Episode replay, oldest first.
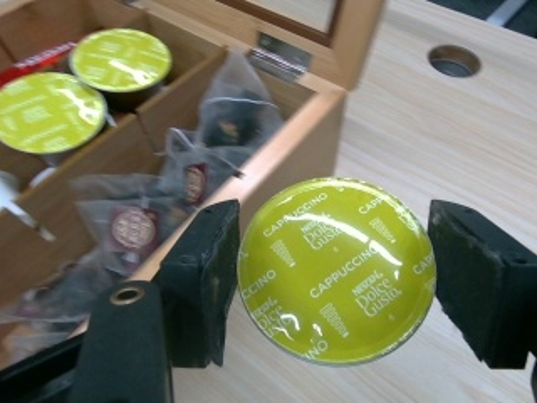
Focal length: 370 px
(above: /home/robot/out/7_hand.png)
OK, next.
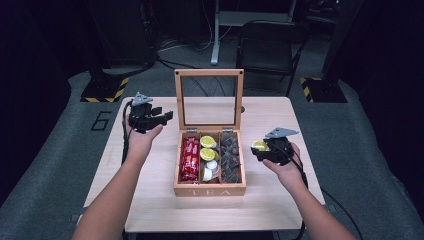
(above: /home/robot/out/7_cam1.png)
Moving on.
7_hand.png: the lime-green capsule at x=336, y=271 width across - 5 centimetres
